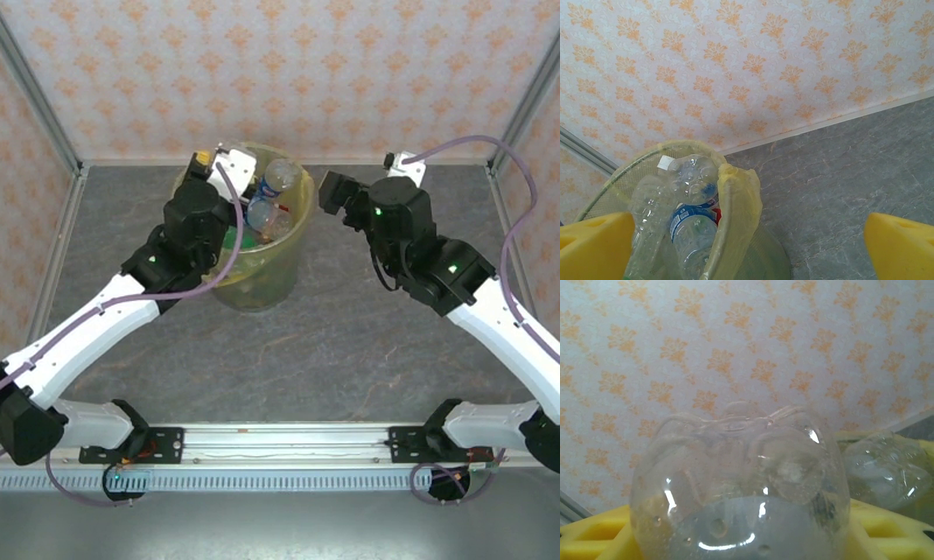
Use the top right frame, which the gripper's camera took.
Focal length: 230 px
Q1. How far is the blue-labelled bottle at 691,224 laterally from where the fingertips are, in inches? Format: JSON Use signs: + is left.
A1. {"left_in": 3.0}

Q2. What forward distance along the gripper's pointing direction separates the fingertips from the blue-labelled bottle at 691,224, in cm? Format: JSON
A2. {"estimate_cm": 15.2}

